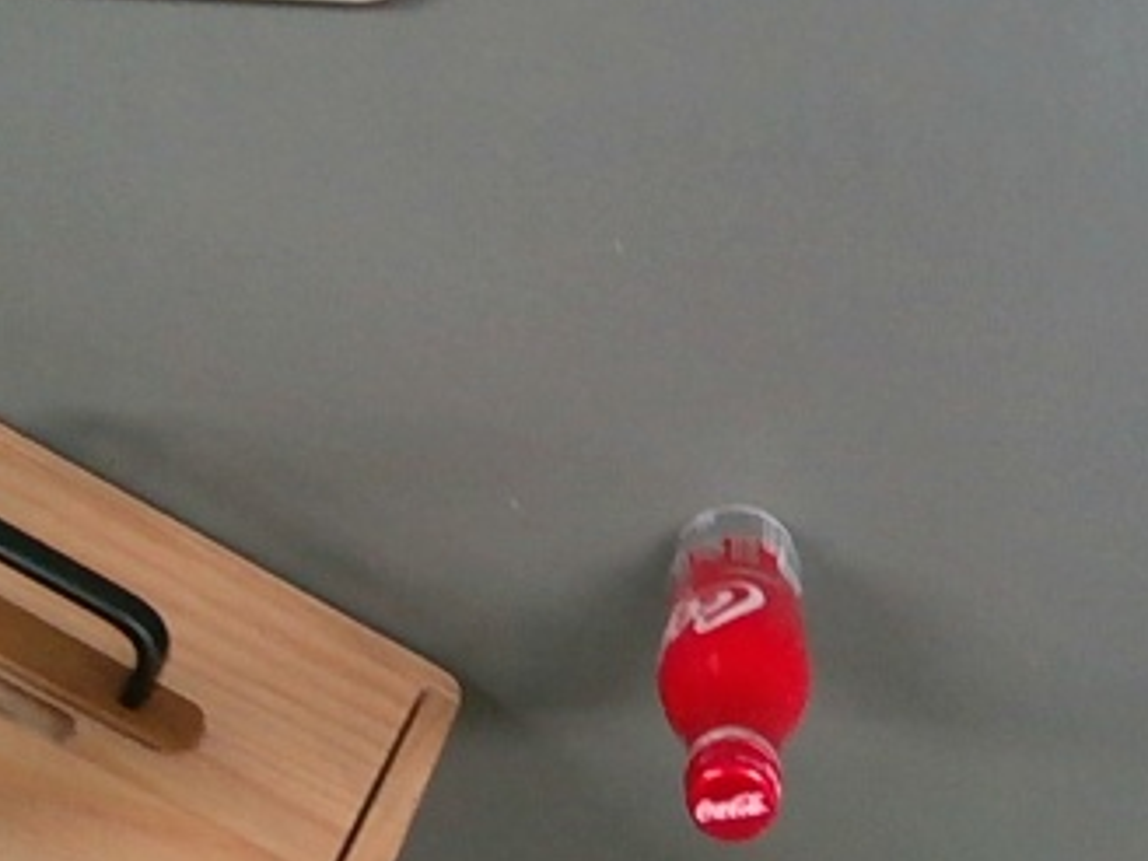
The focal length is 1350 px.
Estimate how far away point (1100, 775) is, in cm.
59.4
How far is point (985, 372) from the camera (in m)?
0.527
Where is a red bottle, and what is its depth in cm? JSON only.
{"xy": [729, 663], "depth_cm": 43.9}
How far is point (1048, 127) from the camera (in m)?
0.493
